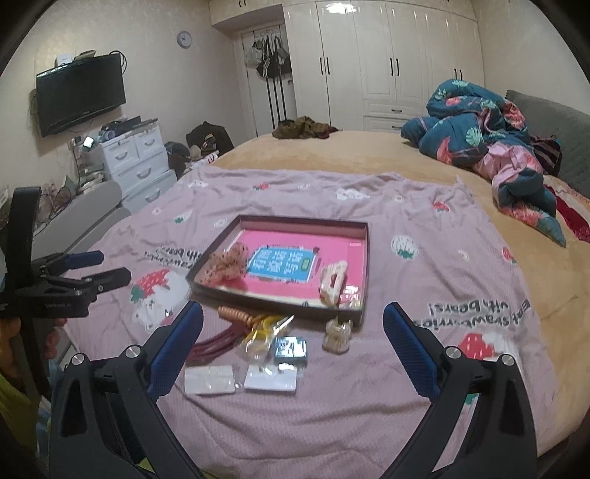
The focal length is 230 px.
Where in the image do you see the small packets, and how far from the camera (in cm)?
[210,380], 24.2 cm

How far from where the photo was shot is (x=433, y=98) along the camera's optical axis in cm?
96.2

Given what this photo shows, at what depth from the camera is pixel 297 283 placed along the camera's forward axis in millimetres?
389

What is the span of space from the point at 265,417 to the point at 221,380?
2.97 inches

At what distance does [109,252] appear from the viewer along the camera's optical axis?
1.669 ft

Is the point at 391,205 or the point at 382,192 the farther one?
the point at 382,192

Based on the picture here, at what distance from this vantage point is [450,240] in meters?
0.404

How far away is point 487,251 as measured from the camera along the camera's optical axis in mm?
356

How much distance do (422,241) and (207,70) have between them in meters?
3.056

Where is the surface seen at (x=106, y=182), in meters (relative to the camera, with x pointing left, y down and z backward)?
(1.122, -0.362, -0.985)

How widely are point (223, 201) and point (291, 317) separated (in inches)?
18.78

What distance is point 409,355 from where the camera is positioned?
7.8 cm

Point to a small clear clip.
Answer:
[337,334]

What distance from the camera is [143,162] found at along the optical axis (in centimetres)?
131.3

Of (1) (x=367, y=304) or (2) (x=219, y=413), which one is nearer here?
(2) (x=219, y=413)

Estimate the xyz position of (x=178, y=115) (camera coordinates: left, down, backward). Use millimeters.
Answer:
(1215, -1352, -1908)

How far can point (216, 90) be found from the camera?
2.366 meters

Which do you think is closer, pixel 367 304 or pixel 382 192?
pixel 367 304

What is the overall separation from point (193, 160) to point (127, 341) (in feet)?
6.147
